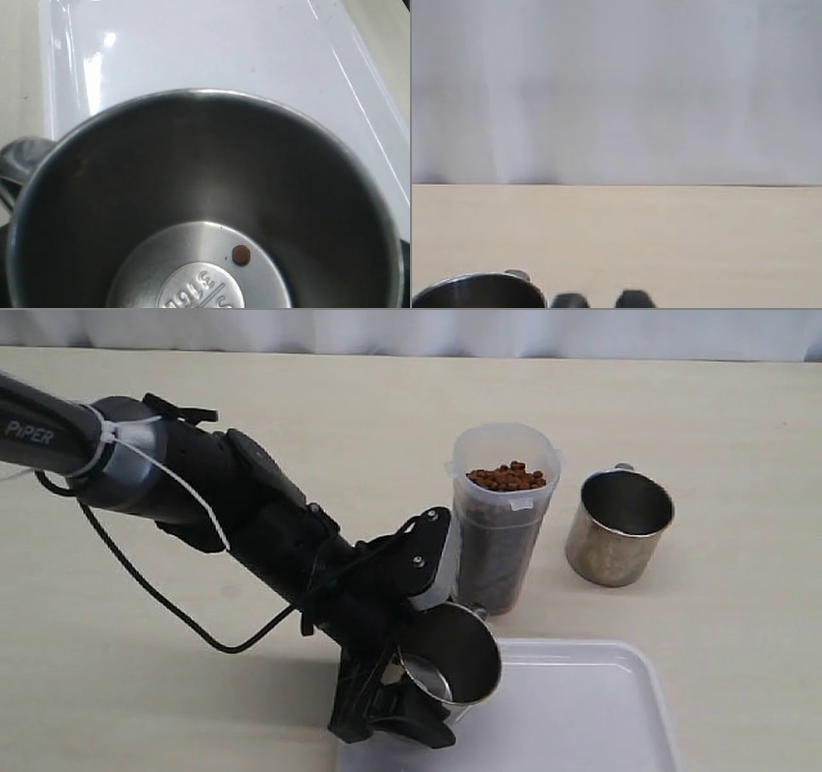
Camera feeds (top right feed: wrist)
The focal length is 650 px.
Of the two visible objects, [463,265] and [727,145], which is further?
[727,145]

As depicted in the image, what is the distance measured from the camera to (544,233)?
0.651 meters

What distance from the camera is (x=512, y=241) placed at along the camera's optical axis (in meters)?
0.635

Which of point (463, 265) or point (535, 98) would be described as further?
point (535, 98)

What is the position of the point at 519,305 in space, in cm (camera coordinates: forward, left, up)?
(39.4, 6.0, -9.3)

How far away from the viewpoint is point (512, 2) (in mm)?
681

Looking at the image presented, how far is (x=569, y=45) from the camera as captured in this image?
27.59 inches

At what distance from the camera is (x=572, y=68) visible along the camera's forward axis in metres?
0.712

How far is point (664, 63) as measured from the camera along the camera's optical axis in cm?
71.1

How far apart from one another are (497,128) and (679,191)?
0.724 ft

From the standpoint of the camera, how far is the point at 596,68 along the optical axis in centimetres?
71.2

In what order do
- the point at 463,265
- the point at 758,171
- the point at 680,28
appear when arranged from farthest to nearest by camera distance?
the point at 758,171 > the point at 680,28 > the point at 463,265

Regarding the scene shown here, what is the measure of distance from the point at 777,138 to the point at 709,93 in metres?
0.096

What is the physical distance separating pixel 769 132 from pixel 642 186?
0.155m

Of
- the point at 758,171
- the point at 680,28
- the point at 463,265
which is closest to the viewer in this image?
the point at 463,265

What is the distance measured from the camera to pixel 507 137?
0.745 metres

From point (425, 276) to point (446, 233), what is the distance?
0.084m

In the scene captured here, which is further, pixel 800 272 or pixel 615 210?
pixel 615 210

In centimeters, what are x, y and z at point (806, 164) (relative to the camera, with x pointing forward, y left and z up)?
(76.7, -21.7, -1.2)

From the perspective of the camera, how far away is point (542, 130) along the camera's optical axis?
74.3 cm

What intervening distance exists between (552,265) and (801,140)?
13.06 inches

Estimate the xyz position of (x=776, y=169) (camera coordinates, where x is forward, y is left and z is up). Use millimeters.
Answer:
(769, -183, -18)

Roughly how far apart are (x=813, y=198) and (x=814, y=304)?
219 mm
